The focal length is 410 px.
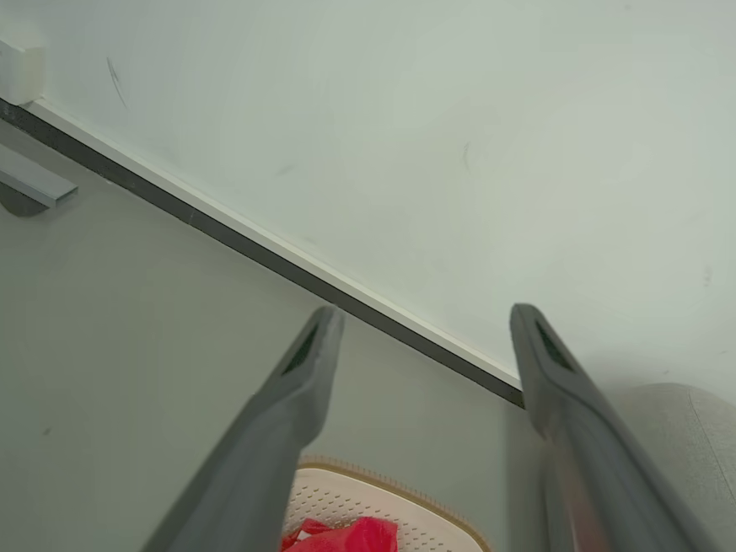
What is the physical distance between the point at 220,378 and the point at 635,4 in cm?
68.5

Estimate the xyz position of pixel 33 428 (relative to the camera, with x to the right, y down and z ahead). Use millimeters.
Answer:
(-348, 160, 452)

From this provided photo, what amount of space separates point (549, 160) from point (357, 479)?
46.6cm

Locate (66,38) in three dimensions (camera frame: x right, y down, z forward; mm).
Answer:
(-415, -328, 601)

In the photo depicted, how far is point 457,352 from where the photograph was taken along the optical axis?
77.3 cm

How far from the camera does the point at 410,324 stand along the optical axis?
0.76 m

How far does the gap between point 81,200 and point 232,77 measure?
0.31 metres

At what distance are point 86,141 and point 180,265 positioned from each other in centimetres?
23.8

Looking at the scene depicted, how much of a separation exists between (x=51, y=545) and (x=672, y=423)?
2.373 ft

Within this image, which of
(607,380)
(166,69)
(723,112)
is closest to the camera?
(723,112)

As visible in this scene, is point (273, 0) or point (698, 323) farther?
point (698, 323)

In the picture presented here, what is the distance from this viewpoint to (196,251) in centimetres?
71.0

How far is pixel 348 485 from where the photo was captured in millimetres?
431

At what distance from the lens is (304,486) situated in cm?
43.3

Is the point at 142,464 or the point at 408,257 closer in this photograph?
the point at 142,464

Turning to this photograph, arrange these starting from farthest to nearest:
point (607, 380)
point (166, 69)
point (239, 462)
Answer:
point (607, 380) > point (166, 69) > point (239, 462)

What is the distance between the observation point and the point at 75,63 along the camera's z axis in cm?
62.0

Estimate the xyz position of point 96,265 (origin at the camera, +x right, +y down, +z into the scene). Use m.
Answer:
(-0.375, -0.014, 0.610)

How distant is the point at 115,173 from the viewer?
704mm

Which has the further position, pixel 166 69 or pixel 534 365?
pixel 166 69

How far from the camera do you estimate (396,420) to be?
673 millimetres

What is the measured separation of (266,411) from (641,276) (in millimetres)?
694

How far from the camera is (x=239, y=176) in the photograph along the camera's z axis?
0.67 m
